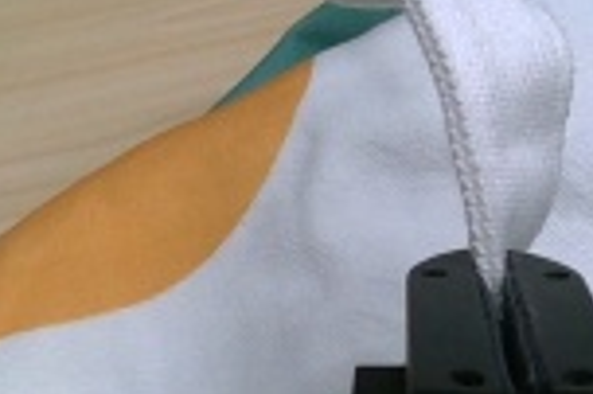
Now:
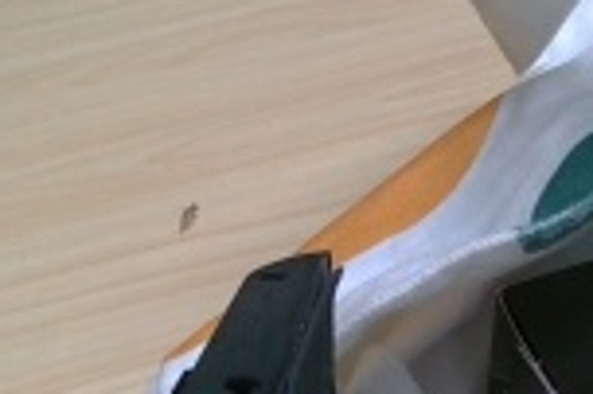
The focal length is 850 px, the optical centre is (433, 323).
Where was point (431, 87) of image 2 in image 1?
[223, 9]
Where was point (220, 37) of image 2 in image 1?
out of view
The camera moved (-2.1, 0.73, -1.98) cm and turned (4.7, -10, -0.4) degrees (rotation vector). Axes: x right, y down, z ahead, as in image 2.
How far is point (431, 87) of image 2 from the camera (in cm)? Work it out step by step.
Match in image 1: (223, 9)
Lens distortion: small
Without the rotation = (223, 9) rotated by (-4.7, 10, 0.4) degrees = (381, 92)
Shift in x = 381 - 431 = -50 px
Pixels from centre = 381 - 433 = -52 px
Depth = (focal length × move right - pixels from centre × move ahead) / shift = (850 × (-2.1) - (-52) × (-1.98)) / (-50) = (-1785 - 102.96) / (-50) = -1887.96 / (-50) = 37.8 cm
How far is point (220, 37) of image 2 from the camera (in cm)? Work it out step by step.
Match in image 1: out of view, so can't triangulate
Depth by eye ≈ 39.5 cm
